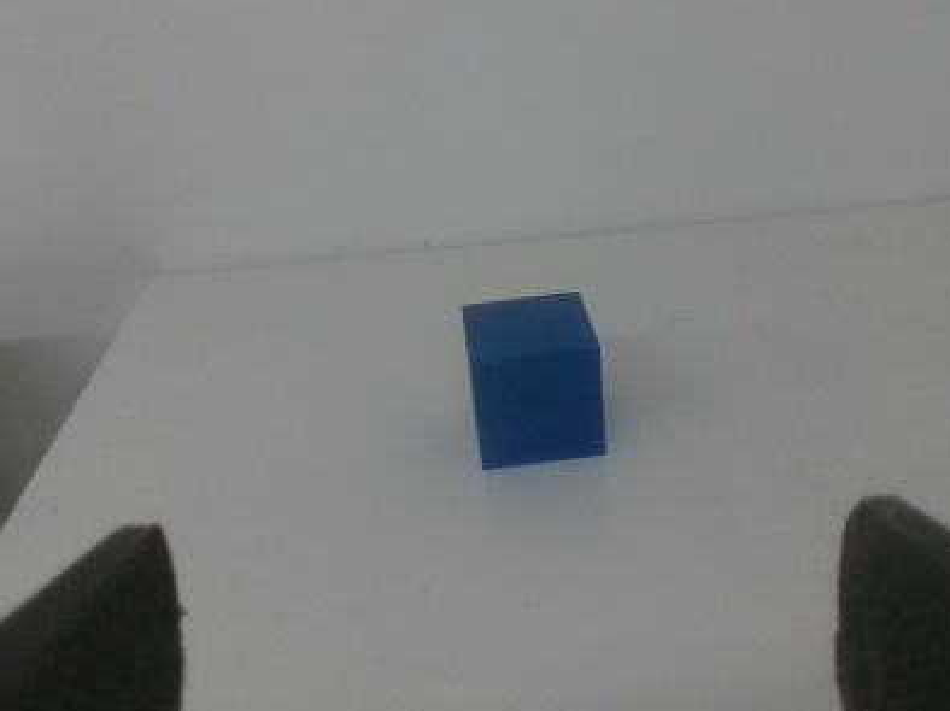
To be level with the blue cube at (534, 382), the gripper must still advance 28 centimeters.
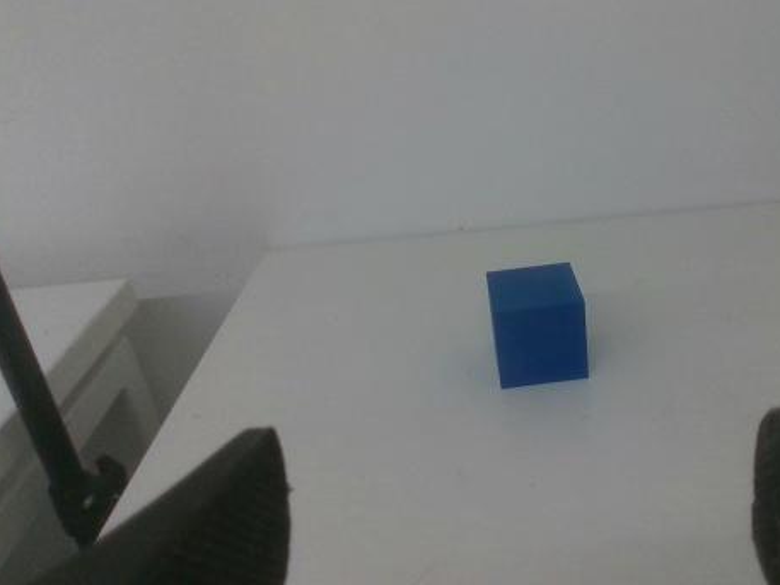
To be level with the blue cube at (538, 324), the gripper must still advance 28 centimeters.
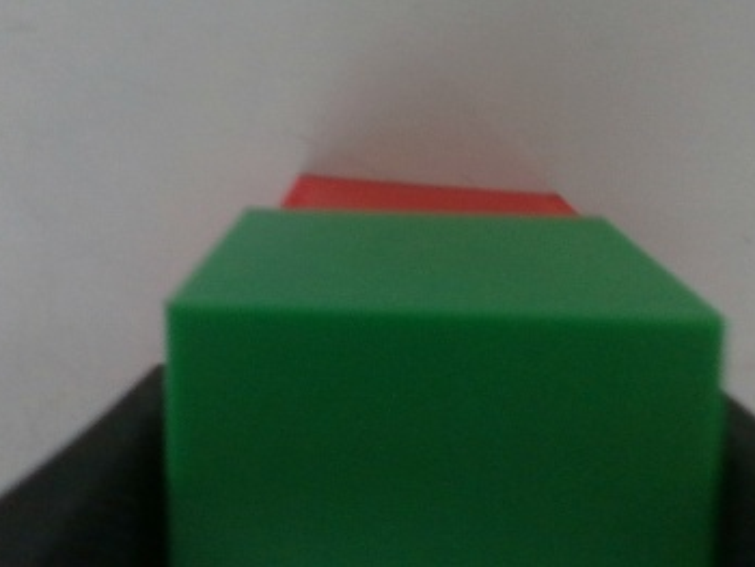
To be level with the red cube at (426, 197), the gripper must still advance 7 centimeters.
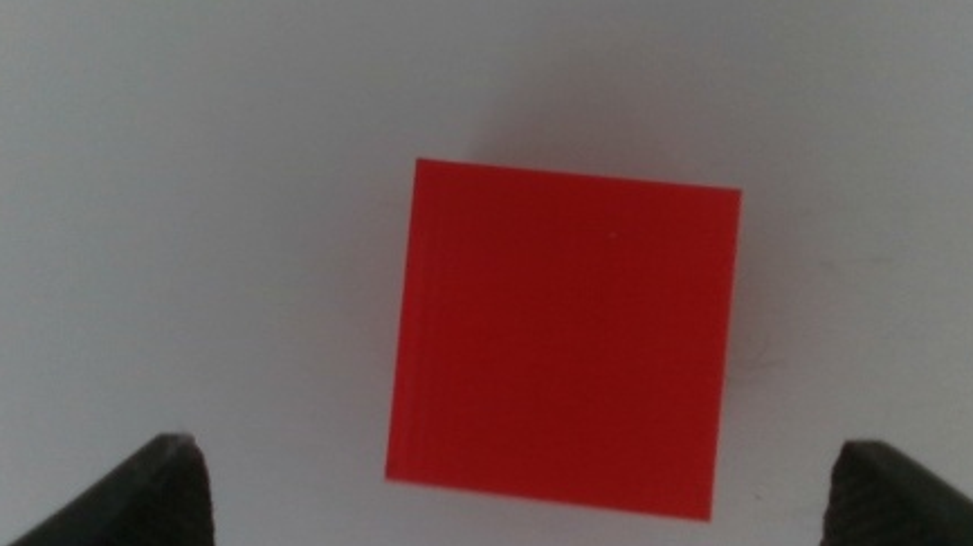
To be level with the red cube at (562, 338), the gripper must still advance 4 centimeters.
